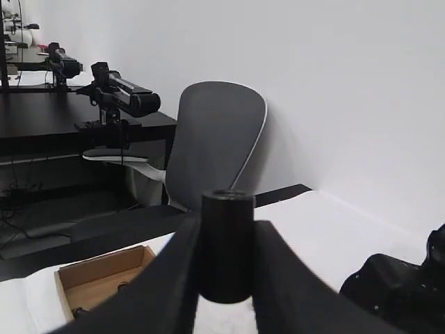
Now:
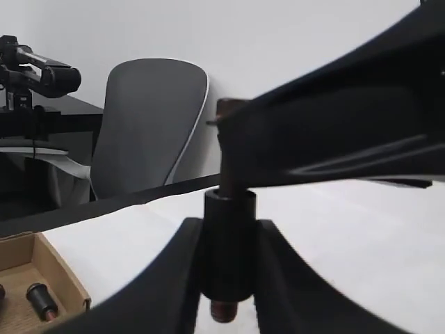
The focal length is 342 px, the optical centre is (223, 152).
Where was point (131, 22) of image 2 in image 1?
[200, 48]
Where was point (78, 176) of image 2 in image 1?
[154, 179]
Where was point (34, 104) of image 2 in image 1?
[121, 119]
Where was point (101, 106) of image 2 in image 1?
[174, 118]
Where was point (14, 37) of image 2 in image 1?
[106, 63]
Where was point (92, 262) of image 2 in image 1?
hidden
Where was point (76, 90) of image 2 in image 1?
[156, 111]
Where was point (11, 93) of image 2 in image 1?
[104, 111]
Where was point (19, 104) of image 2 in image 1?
[110, 120]
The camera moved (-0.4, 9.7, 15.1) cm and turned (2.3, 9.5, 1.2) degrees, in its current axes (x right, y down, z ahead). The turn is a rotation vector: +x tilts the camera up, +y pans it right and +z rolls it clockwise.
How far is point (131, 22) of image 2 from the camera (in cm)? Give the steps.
Same point in image 1: (200, 48)
Lens distortion: small
With the camera's turn undone = (200, 48) rotated by (-2.3, -9.5, -1.2) degrees = (140, 61)
Disparity in y = 61 − 22 = 39 px
Pixels from centre = 61 − 152 = -91 px
Depth = (focal length × move down − pixels from centre × move ahead) / disparity = (342 × 9.7 − (-91) × 15.1) / 39 = (3317.4 − (-1374.1)) / 39 = 4691.5 / 39 = 120.3 cm
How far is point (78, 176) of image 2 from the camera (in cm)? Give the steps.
Same point in image 1: (154, 179)
Lens distortion: small
With the camera's turn undone = (154, 179) rotated by (-2.3, -9.5, -1.2) degrees = (93, 197)
Disparity in y = 197 − 176 = 21 px
Pixels from centre = 197 − 152 = 45 px
Depth = (focal length × move down − pixels from centre × move ahead) / disparity = (342 × 9.7 − 45 × 15.1) / 21 = (3317.4 − 679.5) / 21 = 2637.9 / 21 = 125.6 cm
